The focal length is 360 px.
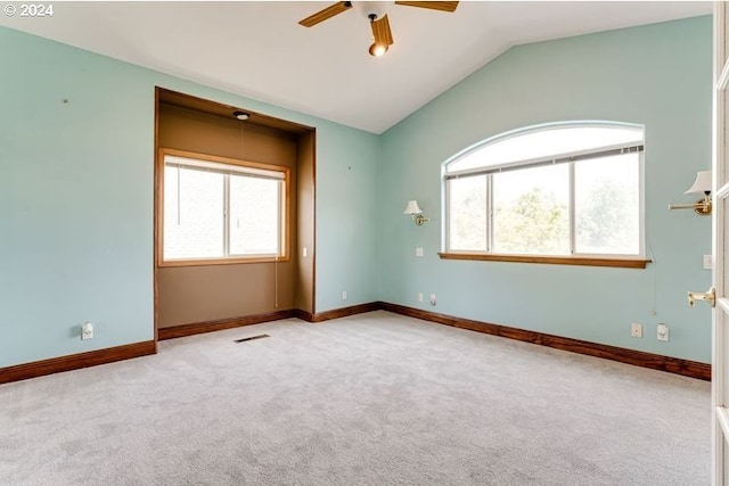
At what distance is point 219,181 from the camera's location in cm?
474

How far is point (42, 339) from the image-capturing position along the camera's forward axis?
308 cm

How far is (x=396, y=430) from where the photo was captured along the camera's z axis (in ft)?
7.35

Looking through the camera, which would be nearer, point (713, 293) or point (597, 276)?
point (713, 293)

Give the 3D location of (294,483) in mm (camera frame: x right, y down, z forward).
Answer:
(-349, 1197, 1773)

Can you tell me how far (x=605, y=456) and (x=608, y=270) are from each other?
7.05 feet

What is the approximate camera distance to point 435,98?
5070 mm

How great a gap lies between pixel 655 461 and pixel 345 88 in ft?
14.6

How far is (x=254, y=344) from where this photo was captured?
13.3ft

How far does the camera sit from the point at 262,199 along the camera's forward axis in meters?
5.17

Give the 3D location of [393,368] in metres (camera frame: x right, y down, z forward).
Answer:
(0.27, 1.17, 3.31)

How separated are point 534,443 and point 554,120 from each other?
3324 millimetres

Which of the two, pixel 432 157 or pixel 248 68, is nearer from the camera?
pixel 248 68

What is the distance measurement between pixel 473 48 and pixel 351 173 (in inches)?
92.4

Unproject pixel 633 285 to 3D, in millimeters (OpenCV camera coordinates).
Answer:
(2590, 405, 3424)

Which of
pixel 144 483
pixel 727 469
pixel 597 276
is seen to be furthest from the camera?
pixel 597 276

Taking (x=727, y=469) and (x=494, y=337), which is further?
(x=494, y=337)

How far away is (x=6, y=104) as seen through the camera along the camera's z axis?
115 inches

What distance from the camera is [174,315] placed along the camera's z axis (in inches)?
170

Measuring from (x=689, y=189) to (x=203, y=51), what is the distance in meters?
4.61

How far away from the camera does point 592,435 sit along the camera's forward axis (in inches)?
86.1

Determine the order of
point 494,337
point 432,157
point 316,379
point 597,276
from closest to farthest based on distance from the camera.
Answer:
point 316,379
point 597,276
point 494,337
point 432,157

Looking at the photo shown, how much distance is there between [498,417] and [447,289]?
8.57ft
